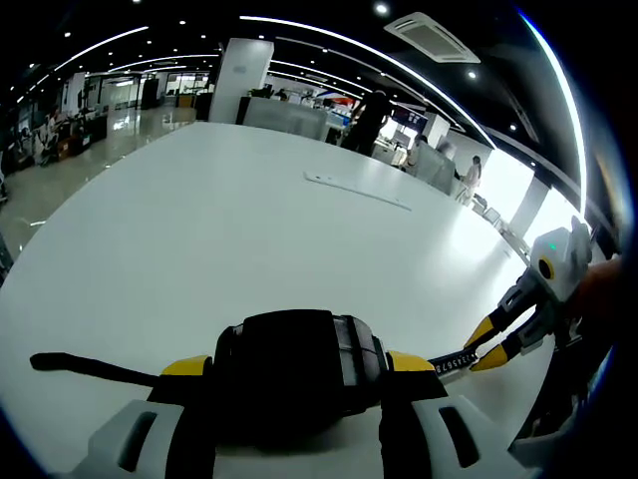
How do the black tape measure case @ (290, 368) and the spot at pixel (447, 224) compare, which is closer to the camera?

The nearer to the camera, of the black tape measure case @ (290, 368) and the spot at pixel (447, 224), is the black tape measure case @ (290, 368).

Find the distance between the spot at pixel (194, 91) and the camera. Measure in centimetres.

In camera coordinates, the spot at pixel (194, 91) has a depth of 359.2 centimeters.

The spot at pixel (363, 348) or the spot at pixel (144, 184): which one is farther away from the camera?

Out of the spot at pixel (363, 348) and the spot at pixel (144, 184), the one further from the camera is the spot at pixel (144, 184).

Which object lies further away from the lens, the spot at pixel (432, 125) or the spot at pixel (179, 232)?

From the camera's viewpoint, the farther of the spot at pixel (432, 125) and the spot at pixel (179, 232) is the spot at pixel (432, 125).

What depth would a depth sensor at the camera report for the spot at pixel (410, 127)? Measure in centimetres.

From the lens, the spot at pixel (410, 127) is about 317.9 centimeters away.

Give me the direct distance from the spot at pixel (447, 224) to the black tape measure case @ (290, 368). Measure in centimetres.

From the spot at pixel (447, 224) to the black tape measure case @ (290, 368) it is 66.6 centimeters.

